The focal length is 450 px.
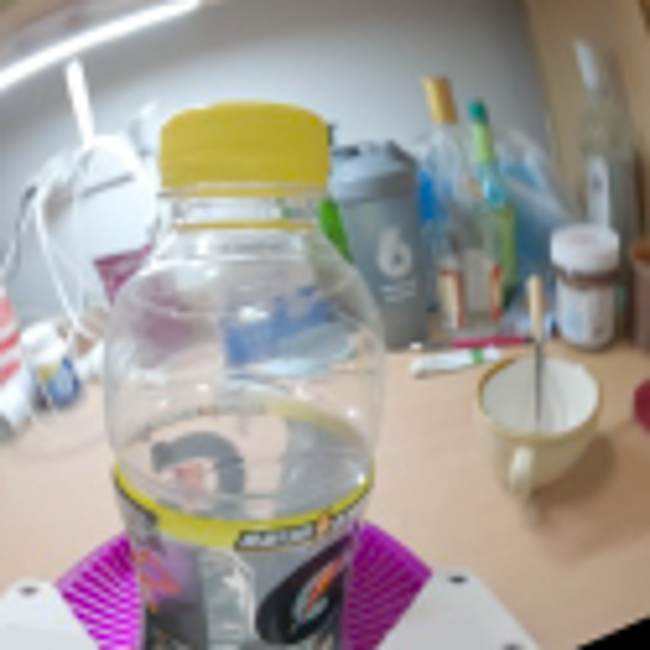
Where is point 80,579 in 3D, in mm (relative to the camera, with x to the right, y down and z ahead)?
(-56, 62, 85)

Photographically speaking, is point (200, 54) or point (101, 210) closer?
point (200, 54)

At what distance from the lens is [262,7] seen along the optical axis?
581mm

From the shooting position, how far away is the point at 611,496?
0.831 feet

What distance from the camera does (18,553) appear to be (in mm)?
283

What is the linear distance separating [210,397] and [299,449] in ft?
0.06

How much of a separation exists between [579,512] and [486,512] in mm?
70

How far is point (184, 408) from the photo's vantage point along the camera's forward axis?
0.07 metres

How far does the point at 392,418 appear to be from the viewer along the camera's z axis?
40.2 cm

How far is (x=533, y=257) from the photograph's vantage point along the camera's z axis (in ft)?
1.74

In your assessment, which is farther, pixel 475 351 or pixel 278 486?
pixel 475 351

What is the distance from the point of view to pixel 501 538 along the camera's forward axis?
253 millimetres

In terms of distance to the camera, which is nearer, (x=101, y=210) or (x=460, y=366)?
(x=460, y=366)

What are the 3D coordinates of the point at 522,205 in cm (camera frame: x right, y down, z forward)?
(24.9, -14.5, 51.0)

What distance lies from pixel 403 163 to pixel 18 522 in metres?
0.51

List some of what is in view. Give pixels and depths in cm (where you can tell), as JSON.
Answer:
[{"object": "tabletop", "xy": [444, 486], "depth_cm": 31.0}, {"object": "clear plastic bottle", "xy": [241, 408]}]

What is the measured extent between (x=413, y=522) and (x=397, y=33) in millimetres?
688

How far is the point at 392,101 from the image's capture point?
665 mm
